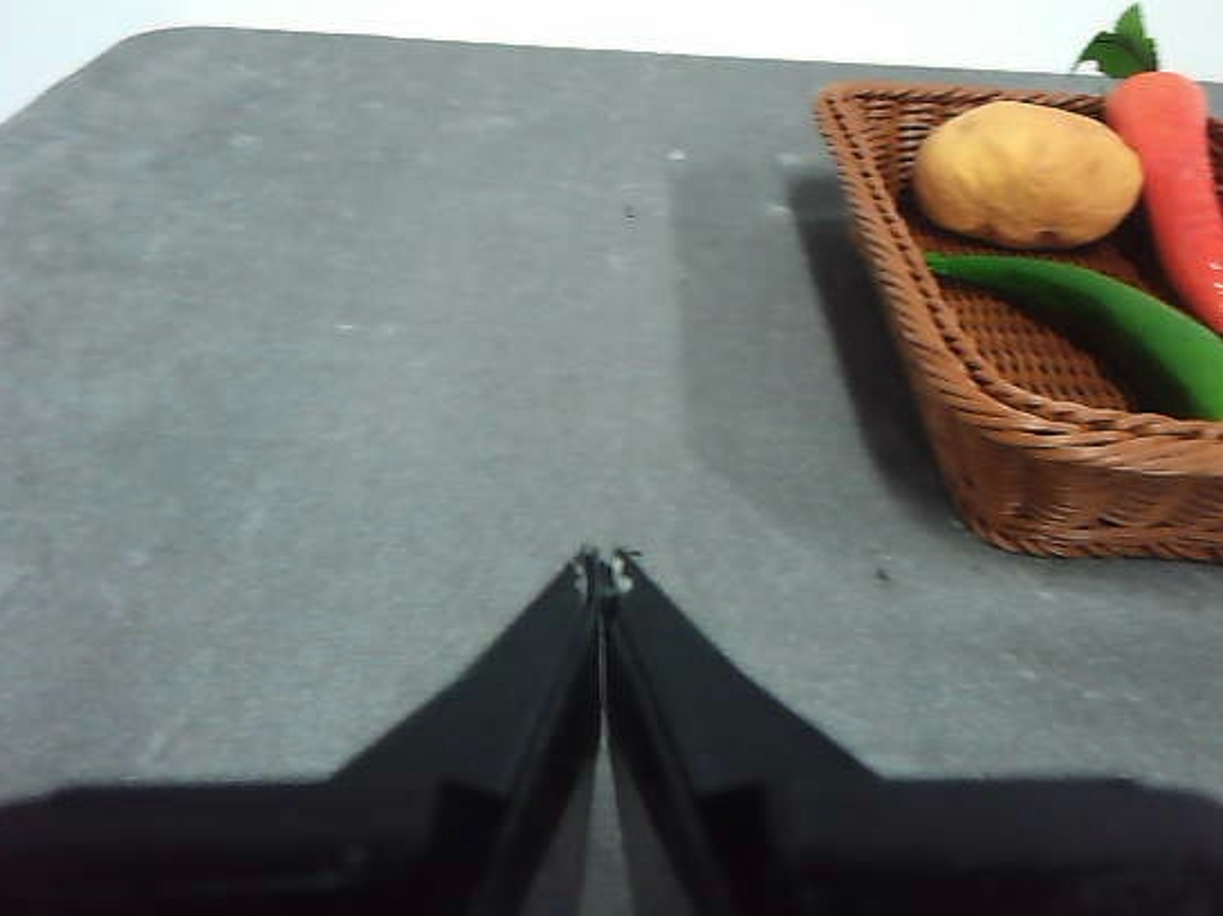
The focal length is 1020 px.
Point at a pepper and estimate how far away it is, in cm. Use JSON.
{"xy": [1125, 331], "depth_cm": 35.8}
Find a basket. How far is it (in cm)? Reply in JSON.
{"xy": [1058, 456], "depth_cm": 25.5}
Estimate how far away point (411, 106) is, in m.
0.613
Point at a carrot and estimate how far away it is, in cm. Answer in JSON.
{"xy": [1181, 200], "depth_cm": 42.7}
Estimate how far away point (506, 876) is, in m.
0.074
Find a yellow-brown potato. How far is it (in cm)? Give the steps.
Pixel: (1028, 173)
Endpoints: (916, 157), (1141, 195)
Span in pixels = sqrt((1141 - 916)^2 + (195 - 157)^2) = 228 px
Physical span: about 9.4 cm
Distance = focal length * physical span / span in pixels = 1020 * 9.4 / 228 = 42.1 cm
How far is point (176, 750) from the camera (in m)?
0.237
